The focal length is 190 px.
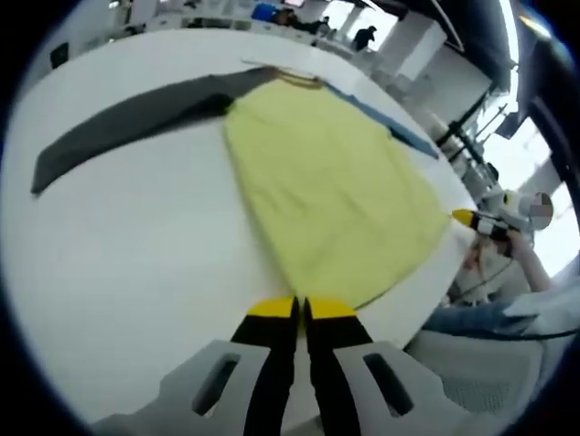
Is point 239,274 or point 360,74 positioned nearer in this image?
point 239,274

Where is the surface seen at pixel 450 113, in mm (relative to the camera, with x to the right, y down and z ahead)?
(3673, -2405, 2811)

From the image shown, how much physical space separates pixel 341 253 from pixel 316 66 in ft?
2.080

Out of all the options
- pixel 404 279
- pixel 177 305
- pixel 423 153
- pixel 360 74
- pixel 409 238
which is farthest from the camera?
pixel 360 74

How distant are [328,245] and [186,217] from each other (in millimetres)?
120

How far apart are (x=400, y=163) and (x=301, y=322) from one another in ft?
1.085

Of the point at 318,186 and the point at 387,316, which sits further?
the point at 318,186

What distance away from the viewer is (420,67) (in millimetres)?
2496

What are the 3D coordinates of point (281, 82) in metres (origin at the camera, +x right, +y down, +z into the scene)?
(-0.020, -0.258, 0.308)

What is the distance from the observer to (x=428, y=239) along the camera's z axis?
9.28 inches

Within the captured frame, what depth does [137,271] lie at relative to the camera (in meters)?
0.101

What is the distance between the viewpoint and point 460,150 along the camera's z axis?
1.107 m

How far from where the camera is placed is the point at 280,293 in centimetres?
13.2

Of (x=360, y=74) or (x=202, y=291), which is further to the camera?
(x=360, y=74)

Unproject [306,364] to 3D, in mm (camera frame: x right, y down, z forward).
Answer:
(11, 106, 111)

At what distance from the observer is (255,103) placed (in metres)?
0.239

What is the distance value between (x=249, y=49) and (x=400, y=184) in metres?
0.561

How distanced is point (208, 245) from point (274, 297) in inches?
2.37

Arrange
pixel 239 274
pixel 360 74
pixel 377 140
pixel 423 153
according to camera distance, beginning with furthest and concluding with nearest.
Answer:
pixel 360 74 > pixel 423 153 > pixel 377 140 > pixel 239 274

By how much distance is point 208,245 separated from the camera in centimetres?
13.2

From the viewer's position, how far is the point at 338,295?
0.476 ft

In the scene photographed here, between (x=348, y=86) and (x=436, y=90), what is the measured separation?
4832 millimetres

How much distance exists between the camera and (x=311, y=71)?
0.436 meters
